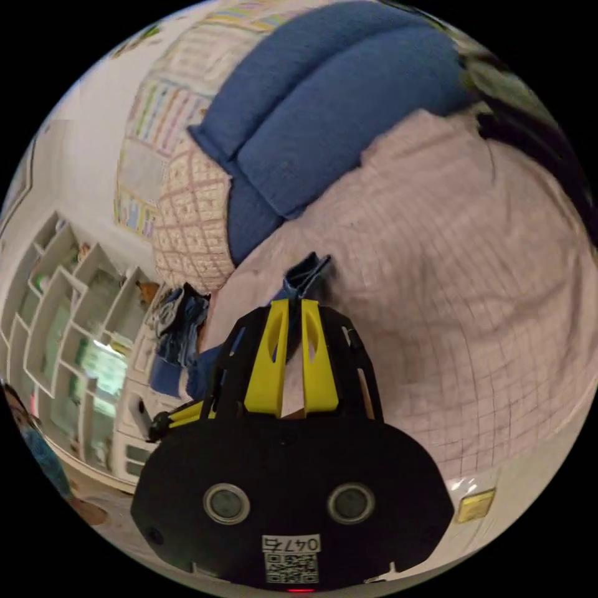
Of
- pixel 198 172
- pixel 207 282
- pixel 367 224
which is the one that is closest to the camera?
pixel 367 224

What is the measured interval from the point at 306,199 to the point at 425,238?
1.743ft

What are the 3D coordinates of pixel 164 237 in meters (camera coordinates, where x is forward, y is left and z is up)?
(1.016, 1.030, 0.503)

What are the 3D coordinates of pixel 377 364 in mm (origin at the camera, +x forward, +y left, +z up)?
(267, -125, -98)

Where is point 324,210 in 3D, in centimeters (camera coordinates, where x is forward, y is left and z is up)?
(59.4, -8.5, 34.9)

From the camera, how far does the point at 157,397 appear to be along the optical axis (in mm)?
1404

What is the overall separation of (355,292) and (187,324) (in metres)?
1.28

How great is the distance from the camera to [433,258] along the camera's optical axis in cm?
25.5

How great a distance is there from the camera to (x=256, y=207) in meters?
0.77

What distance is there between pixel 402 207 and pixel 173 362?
1562 mm

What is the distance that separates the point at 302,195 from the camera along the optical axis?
63.2cm

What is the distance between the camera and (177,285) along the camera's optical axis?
4.382 feet

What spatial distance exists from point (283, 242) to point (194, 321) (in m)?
0.97

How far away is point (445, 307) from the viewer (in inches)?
8.43

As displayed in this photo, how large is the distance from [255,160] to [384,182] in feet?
1.73

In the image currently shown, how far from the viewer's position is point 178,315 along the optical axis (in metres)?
1.11

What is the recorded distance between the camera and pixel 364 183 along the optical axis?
1.566ft

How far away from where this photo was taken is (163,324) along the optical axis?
3.394 ft

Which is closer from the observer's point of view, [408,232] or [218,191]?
[408,232]

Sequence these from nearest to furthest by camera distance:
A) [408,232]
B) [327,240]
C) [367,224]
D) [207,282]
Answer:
[408,232], [367,224], [327,240], [207,282]

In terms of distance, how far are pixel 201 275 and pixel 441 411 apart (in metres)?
1.38

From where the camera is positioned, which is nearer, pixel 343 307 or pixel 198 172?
pixel 343 307

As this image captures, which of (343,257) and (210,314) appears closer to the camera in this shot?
(343,257)
